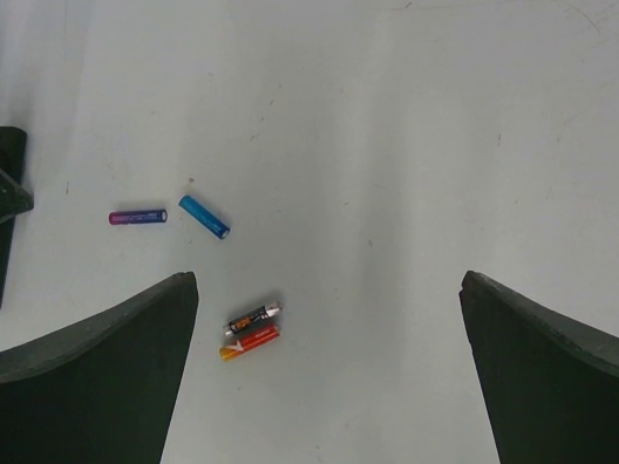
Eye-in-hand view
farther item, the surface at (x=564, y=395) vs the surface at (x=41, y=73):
The surface at (x=41, y=73).
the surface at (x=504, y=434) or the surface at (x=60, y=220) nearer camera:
The surface at (x=504, y=434).
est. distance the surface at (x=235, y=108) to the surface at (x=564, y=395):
31.8 cm.
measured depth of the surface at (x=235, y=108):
35.5 cm.
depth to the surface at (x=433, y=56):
33.3 cm.
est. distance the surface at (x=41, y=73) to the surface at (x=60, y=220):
13.1 cm.
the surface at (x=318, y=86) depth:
34.6 cm.
